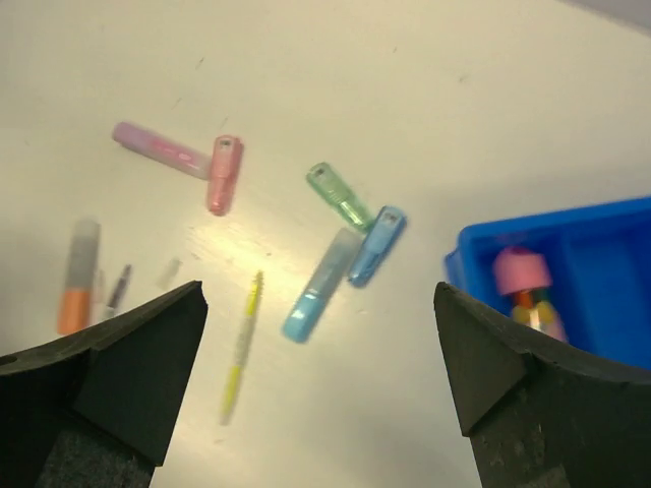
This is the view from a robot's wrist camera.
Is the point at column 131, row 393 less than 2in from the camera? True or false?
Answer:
false
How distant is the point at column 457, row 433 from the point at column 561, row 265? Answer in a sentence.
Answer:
The distance separating the point at column 561, row 265 and the point at column 457, row 433 is roughly 6.7in.
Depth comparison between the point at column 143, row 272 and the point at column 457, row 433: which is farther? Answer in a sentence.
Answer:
Comparing how far the point at column 143, row 272 and the point at column 457, row 433 are from the camera, the farther is the point at column 143, row 272.
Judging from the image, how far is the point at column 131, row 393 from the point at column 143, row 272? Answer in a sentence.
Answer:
The estimated distance from the point at column 143, row 272 to the point at column 131, row 393 is 13.5in.
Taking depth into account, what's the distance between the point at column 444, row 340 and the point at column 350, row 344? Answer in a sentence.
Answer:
The distance from the point at column 444, row 340 to the point at column 350, row 344 is 9.6in.
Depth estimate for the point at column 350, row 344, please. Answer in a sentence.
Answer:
From the look of it, the point at column 350, row 344 is 14.7in from the camera.
